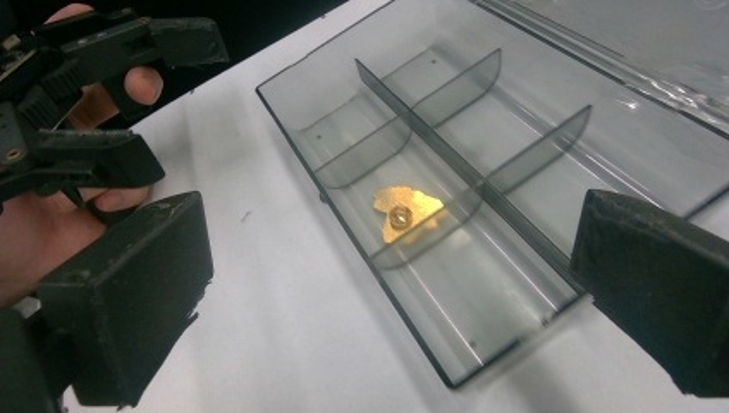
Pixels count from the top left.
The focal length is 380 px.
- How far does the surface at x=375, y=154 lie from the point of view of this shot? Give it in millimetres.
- Roughly 205 millimetres.
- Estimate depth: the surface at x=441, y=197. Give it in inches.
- It's about 7.5 inches away.
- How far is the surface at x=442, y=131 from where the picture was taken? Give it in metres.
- Close to 0.210 metres.
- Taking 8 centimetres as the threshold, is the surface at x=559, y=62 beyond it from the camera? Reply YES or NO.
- YES.
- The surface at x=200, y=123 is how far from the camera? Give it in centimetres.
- Its depth is about 28.9 centimetres.
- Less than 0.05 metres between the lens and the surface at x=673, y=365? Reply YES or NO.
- NO.
